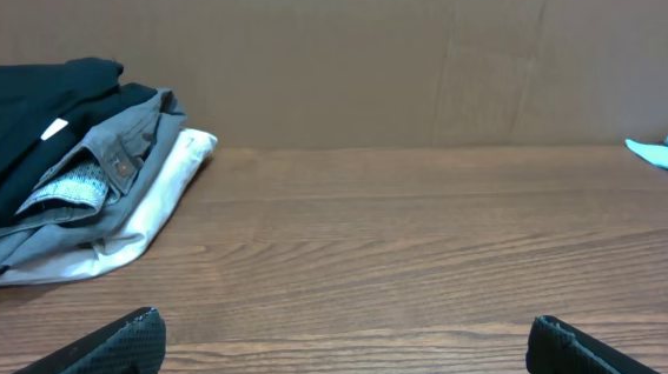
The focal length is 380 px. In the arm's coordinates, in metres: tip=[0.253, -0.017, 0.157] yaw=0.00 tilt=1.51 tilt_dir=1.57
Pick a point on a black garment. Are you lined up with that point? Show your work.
Black garment: at (94, 111)
Going straight down, the gripper lands: below the picture
Error right in the picture ≈ -0.247 m
Error up in the picture ≈ 0.298 m
Picture right, in the arm's axes = (cos(yaw), sin(yaw)) = (cos(0.00), sin(0.00)) = (1.000, 0.000)
Picture up, in the arm's axes = (-sin(yaw), cos(yaw)) = (0.000, 1.000)
Move = error right × picture right + error up × picture up = -0.247 × (1.000, 0.000) + 0.298 × (0.000, 1.000) = (-0.247, 0.298) m
Goal = tip + move = (0.253, -0.017) + (-0.247, 0.298) = (0.006, 0.281) m
Distance to move = √((-0.247)² + 0.298²) = 0.387 m
Lined up (within 0.02 m)? 0.387 ≥ 0.02, so no
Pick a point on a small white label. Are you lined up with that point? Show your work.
Small white label: at (58, 124)
Going straight down, the gripper lands: below the picture
Error right in the picture ≈ -0.259 m
Error up in the picture ≈ 0.262 m
Picture right, in the arm's axes = (cos(yaw), sin(yaw)) = (cos(0.00), sin(0.00)) = (1.000, 0.000)
Picture up, in the arm's axes = (-sin(yaw), cos(yaw)) = (0.000, 1.000)
Move = error right × picture right + error up × picture up = -0.259 × (1.000, 0.000) + 0.262 × (0.000, 1.000) = (-0.259, 0.262) m
Goal = tip + move = (0.253, -0.017) + (-0.259, 0.262) = (-0.006, 0.245) m
Distance to move = √((-0.259)² + 0.262²) = 0.368 m
Lined up (within 0.02 m)? 0.368 ≥ 0.02, so no
